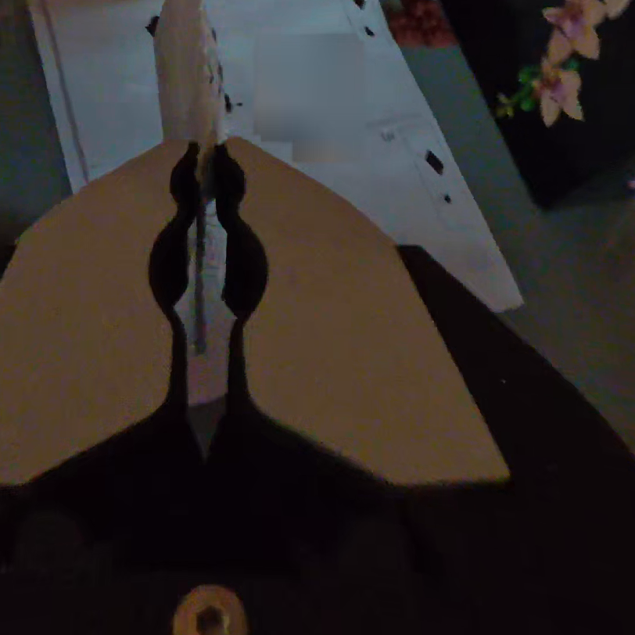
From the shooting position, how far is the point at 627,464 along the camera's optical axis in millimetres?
76

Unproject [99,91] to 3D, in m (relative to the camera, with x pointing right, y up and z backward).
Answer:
(-0.095, 0.098, -0.248)

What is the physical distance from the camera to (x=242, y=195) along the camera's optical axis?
10.3cm

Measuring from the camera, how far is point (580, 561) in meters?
0.068

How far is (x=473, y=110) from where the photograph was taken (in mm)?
313

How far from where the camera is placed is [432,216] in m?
0.288

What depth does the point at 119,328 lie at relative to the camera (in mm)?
79

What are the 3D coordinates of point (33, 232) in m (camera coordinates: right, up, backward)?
(-0.044, 0.013, -0.090)

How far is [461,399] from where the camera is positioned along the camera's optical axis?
0.258ft

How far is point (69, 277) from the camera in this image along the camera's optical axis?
0.084 m

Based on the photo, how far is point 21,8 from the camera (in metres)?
0.246
